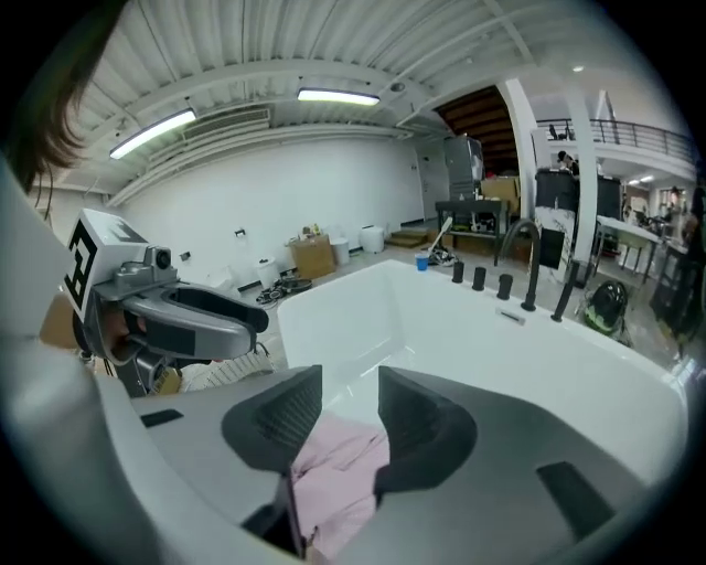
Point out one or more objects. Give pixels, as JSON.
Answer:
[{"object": "cloth", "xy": [332, 475]}]

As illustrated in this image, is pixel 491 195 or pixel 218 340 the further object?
pixel 491 195

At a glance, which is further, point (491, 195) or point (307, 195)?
point (307, 195)

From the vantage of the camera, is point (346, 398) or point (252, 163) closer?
point (346, 398)

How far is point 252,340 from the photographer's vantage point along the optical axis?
109 millimetres

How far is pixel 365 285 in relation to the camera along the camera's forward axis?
0.930 meters

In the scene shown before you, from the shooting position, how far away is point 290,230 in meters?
2.912

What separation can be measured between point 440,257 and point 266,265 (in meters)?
2.542

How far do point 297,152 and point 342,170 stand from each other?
94.1cm

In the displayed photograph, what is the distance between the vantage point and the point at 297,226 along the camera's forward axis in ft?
9.656

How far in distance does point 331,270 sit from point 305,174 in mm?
1892

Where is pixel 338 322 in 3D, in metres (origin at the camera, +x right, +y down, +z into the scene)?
(-0.061, 0.195, 0.862)

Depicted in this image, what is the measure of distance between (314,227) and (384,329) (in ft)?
7.466

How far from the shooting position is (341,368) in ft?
2.752

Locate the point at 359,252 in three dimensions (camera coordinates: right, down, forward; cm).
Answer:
(20.5, -73.1, 356.2)

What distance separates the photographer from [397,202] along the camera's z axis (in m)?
3.719

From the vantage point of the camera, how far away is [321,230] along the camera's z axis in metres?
3.060

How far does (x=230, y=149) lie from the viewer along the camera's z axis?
1.908 metres
